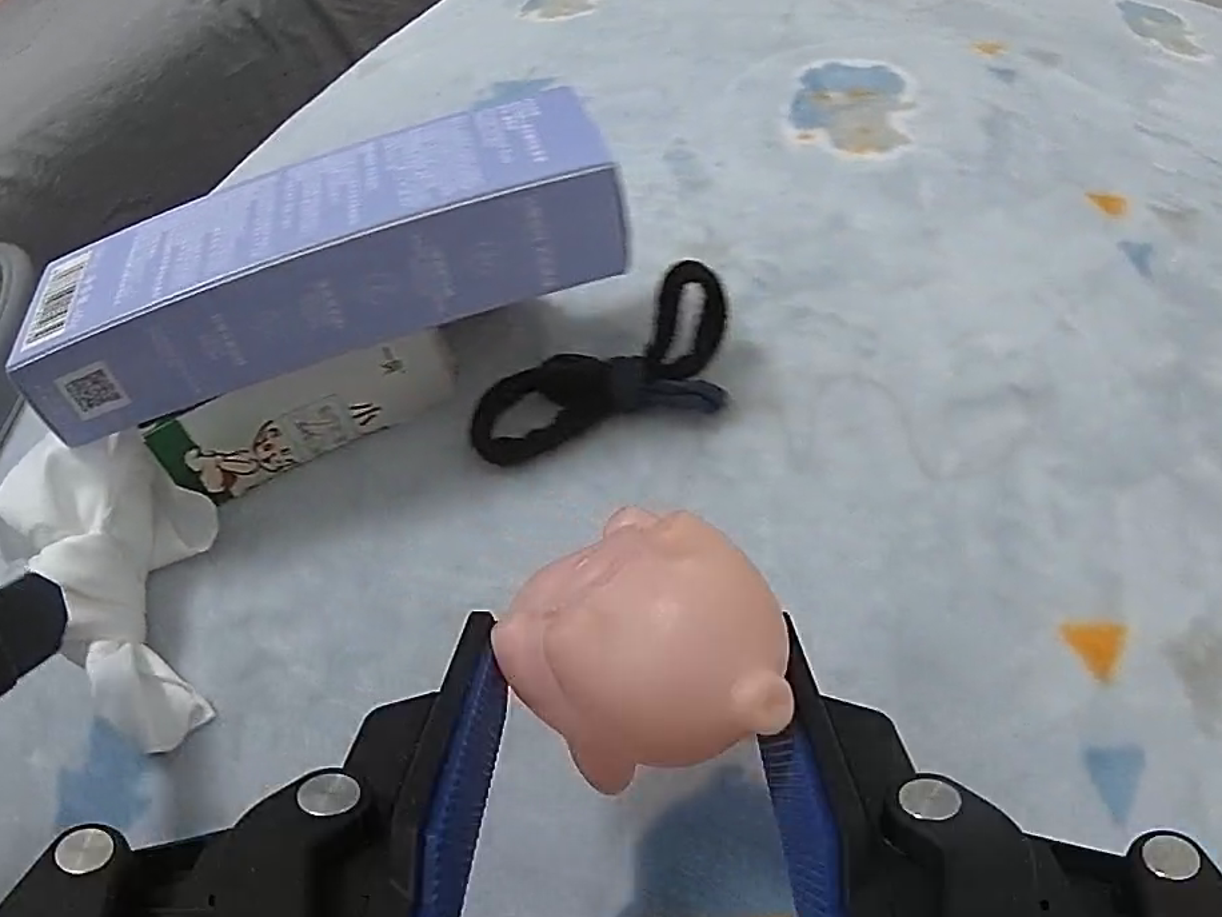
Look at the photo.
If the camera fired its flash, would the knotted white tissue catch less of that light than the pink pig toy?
yes
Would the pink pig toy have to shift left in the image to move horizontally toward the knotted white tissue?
yes
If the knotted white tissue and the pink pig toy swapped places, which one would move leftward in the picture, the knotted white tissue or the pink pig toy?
the pink pig toy
